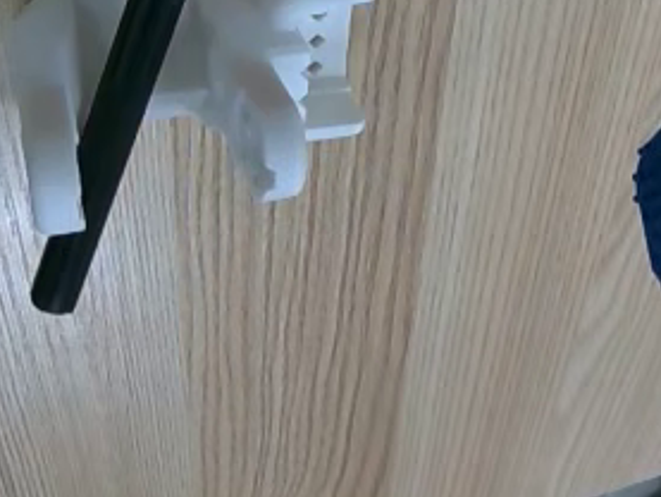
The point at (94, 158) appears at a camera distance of 0.210 metres.
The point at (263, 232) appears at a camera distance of 0.293 metres.
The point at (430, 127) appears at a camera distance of 0.284 metres.
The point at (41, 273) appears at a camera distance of 0.228 metres.
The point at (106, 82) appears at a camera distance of 0.203 metres.
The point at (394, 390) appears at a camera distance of 0.377 metres.
